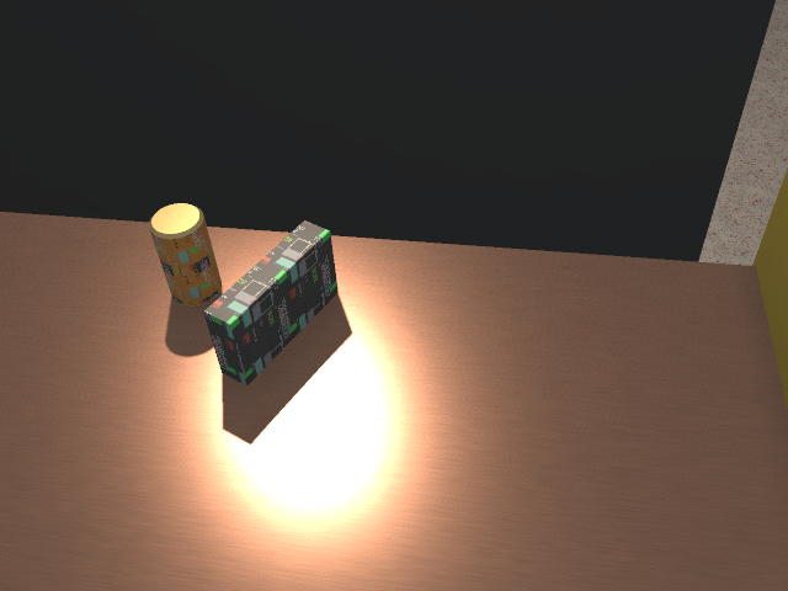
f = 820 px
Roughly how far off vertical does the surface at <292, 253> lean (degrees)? 90°
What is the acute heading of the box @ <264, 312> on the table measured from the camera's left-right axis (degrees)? 57°
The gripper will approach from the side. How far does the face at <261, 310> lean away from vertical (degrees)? 0°
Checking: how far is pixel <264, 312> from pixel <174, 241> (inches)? 5.8 inches
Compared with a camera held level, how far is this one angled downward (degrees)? 45°
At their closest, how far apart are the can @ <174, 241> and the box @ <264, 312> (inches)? 3.6 inches
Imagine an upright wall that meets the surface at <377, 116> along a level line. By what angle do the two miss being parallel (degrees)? 0°
